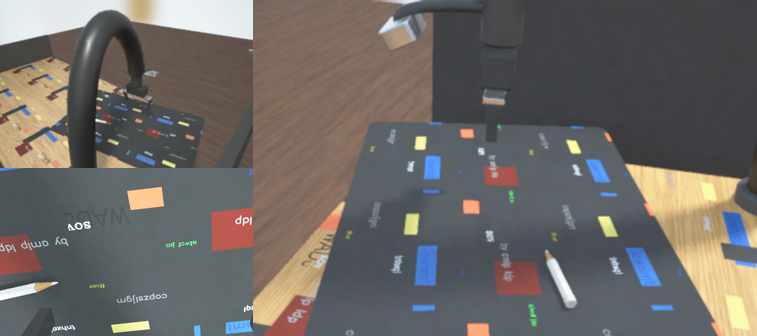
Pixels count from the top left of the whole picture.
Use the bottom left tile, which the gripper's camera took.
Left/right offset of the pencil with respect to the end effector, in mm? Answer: 134 left
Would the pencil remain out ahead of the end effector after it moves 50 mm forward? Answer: yes
